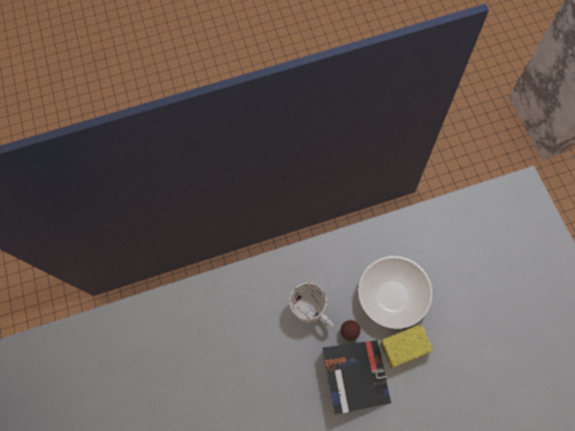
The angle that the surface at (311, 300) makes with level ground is 0°.
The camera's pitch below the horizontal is 68°.
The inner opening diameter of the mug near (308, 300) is 7 centimetres.
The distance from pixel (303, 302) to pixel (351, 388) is 20 centimetres.
